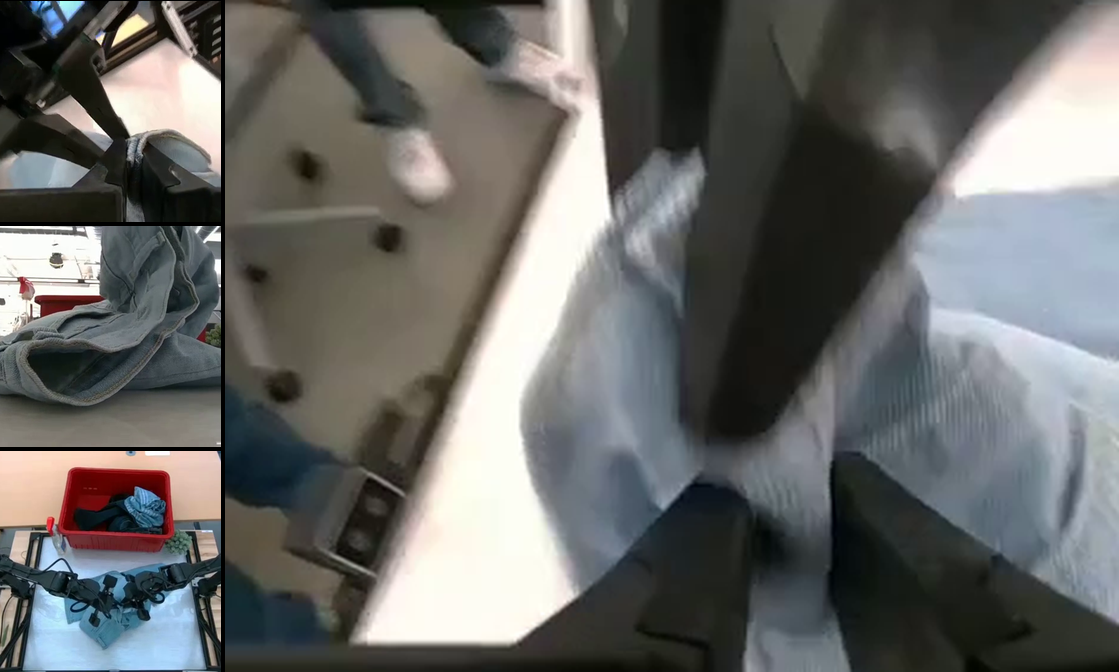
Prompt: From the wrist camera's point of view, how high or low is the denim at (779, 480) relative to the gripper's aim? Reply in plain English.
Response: Should be 0.9 cm up.

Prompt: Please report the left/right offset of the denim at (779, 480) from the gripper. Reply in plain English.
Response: Just about 0.3 cm left.

